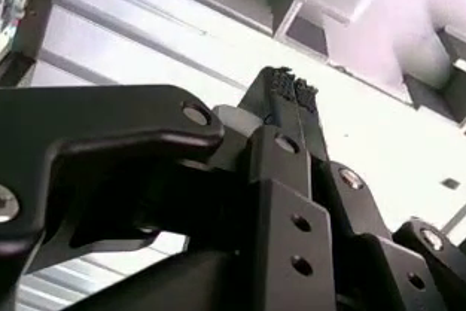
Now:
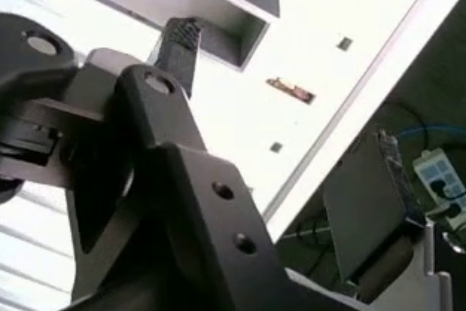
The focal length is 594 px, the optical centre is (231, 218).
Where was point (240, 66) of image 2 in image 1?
[460, 122]
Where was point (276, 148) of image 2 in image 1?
[451, 184]
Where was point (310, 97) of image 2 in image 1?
out of view
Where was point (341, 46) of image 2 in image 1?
out of view
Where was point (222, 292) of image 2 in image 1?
on the gripper
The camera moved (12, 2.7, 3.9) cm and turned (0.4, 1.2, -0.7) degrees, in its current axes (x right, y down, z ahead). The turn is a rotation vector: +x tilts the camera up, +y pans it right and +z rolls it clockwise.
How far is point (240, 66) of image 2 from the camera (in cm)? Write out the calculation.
Same point in image 1: (460, 122)
Lens distortion: small
Corrected for the turn = (460, 122) rotated by (-0.4, -1.2, 0.7) degrees = (447, 130)
Disparity in x = 447 - 240 = 207 px
Pixels from centre = 447 - 231 = 216 px
Depth = (focal length * move right - pixels from centre * move ahead) / disparity = (594 * 12 - 216 * 3.9) / 207 = (7128 - 842.4) / 207 = 6285.6 / 207 = 30.4 cm
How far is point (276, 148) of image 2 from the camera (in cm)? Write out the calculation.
Same point in image 1: (451, 184)
Lens distortion: small
Corrected for the turn = (451, 184) rotated by (-0.4, -1.2, 0.7) degrees = (437, 191)
Disparity in x = 437 - 276 = 161 px
Pixels from centre = 437 - 231 = 206 px
Depth = (focal length * move right - pixels from centre * move ahead) / disparity = (594 * 12 - 206 * 3.9) / 161 = (7128 - 803.4) / 161 = 6324.6 / 161 = 39.3 cm
